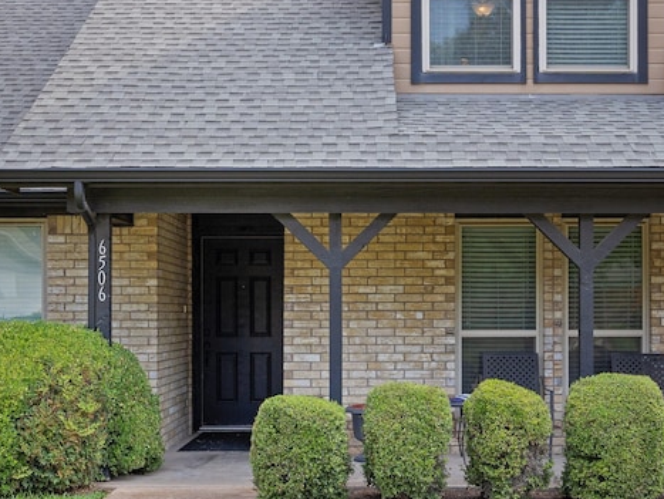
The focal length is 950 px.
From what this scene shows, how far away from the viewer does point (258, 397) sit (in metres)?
10.3

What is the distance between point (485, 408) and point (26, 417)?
3243 millimetres

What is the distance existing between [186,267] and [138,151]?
8.96 ft

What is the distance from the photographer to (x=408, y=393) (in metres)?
6.55

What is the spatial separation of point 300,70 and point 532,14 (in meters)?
2.20

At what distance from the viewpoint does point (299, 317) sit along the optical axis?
8.85 m

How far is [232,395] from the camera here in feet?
34.0

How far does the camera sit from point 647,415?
641 centimetres

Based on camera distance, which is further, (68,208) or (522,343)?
(522,343)

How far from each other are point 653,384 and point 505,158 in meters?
2.02

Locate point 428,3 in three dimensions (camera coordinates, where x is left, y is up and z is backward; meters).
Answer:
(-0.90, 2.29, -8.86)

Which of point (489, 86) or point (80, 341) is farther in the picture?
point (489, 86)

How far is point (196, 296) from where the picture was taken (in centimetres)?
1020

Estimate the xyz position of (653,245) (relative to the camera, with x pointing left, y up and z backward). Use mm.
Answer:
(-3023, 40, -8943)

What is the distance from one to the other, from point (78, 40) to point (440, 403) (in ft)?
16.8

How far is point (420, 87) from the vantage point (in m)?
8.79

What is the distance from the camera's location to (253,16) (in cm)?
960

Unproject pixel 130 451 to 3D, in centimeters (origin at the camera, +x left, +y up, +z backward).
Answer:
(159, -159, -751)

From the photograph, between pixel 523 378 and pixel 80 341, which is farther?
pixel 523 378

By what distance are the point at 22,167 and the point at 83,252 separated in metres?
1.72

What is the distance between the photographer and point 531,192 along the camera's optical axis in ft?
24.4
